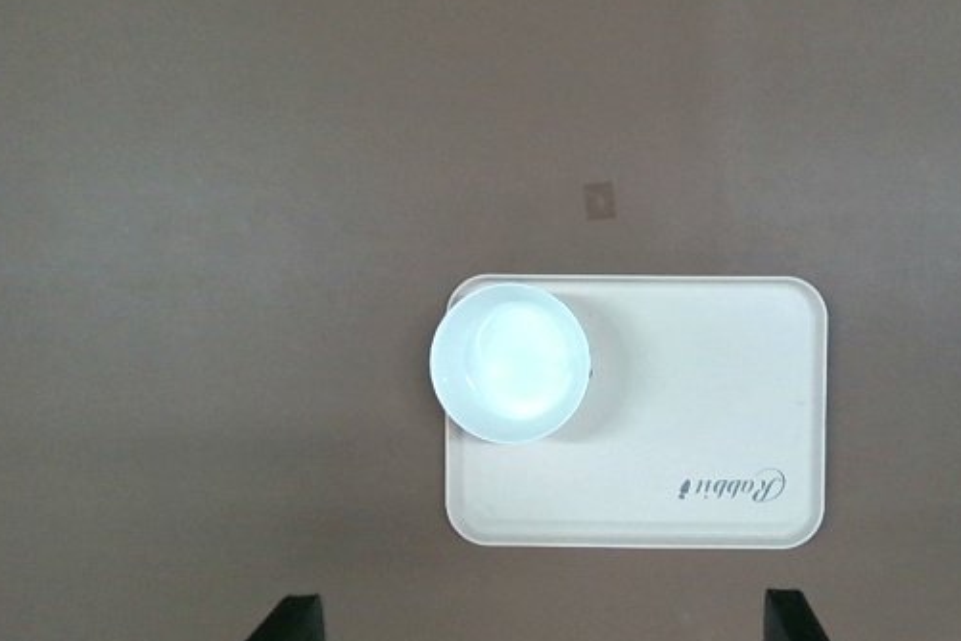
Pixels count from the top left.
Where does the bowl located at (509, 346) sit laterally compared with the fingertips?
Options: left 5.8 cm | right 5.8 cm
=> left 5.8 cm
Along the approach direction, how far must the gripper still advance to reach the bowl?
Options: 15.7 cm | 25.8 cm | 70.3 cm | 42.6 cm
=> 42.6 cm
